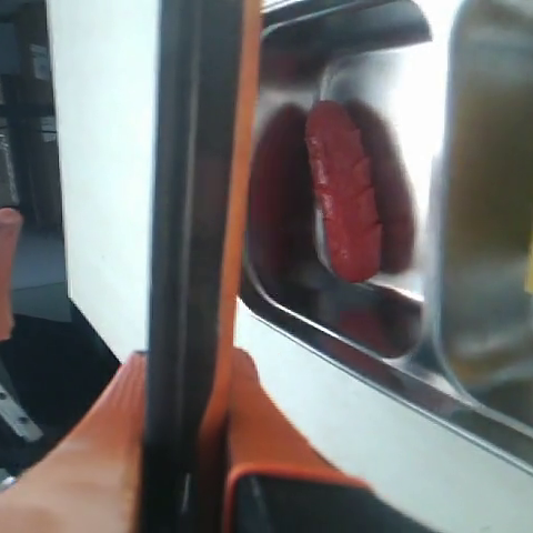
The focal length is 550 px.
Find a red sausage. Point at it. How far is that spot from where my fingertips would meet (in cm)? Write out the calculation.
Where the fingertips would meet: pixel (184, 388), depth ≈ 12.0 cm
Red sausage: pixel (340, 166), depth ≈ 27.5 cm
Ahead = object depth - fingertip depth = 27.5 - 12.0 = 15.5 cm
Right of the fingertips ≈ 7.7 cm
Down from the fingertips ≈ -7.1 cm
Distance = sqrt(ahead^2 + right^2 + down^2) = sqrt(15.5^2 + 7.7^2 + (-7.1)^2) = 18.7 cm
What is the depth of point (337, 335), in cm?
24.9
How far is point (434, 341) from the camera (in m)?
0.187
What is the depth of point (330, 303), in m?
0.283
